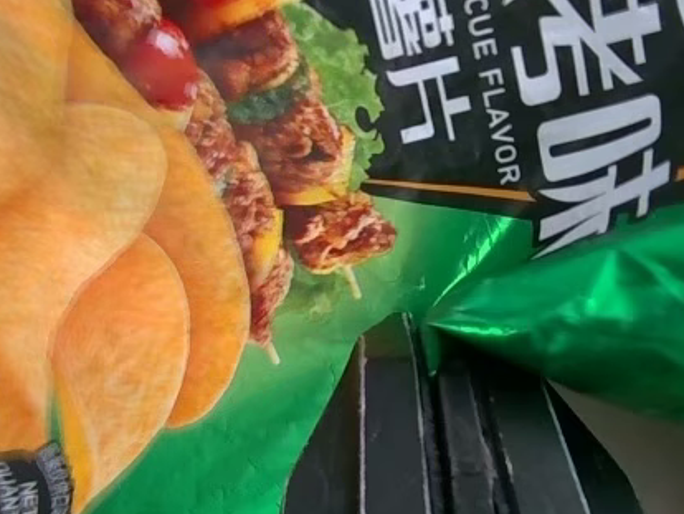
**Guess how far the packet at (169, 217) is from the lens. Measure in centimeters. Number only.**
11.0

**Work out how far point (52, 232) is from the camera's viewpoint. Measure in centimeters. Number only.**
11.3

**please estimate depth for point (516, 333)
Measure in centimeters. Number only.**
6.9

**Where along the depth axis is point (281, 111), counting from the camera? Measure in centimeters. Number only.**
9.9

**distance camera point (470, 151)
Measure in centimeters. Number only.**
8.8

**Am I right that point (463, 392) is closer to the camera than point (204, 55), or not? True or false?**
true

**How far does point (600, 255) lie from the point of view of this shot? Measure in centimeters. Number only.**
7.0

